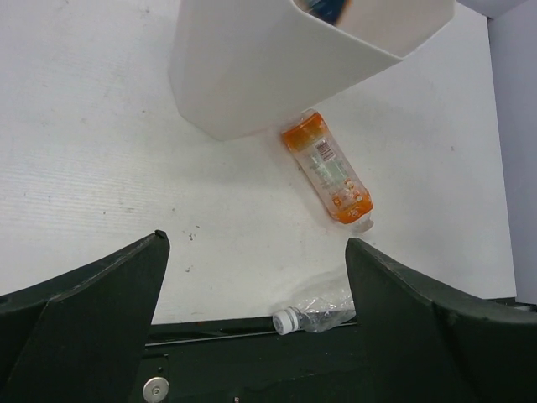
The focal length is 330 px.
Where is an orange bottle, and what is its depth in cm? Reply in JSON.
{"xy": [308, 138], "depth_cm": 46.8}
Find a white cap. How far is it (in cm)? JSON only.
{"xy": [286, 323], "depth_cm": 42.8}
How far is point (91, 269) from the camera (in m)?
0.100
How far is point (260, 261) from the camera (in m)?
0.469
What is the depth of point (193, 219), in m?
0.435
